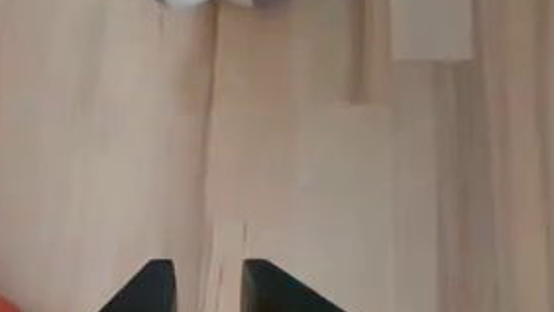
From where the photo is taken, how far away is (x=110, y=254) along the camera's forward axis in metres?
0.32

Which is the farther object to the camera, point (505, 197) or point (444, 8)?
point (444, 8)

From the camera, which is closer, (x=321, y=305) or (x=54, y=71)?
(x=321, y=305)

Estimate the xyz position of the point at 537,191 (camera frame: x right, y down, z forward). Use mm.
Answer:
(123, 17, 336)

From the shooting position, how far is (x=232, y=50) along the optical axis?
0.36 metres

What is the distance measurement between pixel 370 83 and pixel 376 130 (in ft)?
0.09

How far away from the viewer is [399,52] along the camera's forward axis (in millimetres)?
358

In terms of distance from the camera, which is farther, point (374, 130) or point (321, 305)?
point (374, 130)

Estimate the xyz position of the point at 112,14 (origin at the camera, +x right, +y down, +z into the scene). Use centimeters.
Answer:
(-9.5, -8.2, 36.2)

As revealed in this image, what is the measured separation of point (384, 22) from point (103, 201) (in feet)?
0.59

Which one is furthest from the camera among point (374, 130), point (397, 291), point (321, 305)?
point (374, 130)

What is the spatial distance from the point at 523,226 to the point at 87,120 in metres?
0.23

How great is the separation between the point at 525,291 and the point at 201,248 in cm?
15.2

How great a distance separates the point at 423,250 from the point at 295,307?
247 mm

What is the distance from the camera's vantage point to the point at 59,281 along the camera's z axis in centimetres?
31.1

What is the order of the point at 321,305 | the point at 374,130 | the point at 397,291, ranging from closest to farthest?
the point at 321,305, the point at 397,291, the point at 374,130

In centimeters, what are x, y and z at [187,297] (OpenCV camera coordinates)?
(-4.5, 7.0, 31.2)

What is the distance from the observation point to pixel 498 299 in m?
0.32

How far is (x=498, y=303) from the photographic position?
0.32 meters

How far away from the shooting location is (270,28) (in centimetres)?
36.1

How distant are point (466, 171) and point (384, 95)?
0.183 ft

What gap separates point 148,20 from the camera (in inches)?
14.22

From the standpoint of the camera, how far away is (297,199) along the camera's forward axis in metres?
0.33
